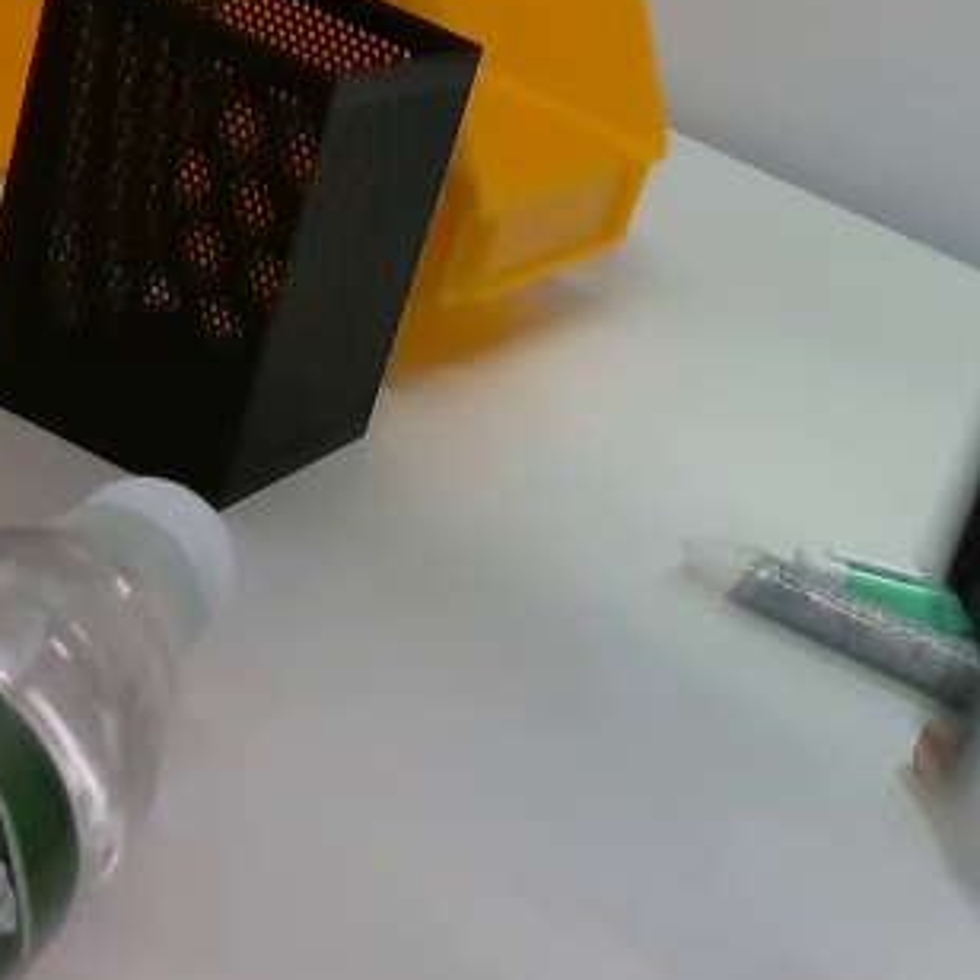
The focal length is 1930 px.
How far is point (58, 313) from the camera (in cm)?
44.5
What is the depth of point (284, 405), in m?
0.455
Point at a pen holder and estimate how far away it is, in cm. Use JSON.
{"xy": [240, 125], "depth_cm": 41.7}
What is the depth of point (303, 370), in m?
0.456
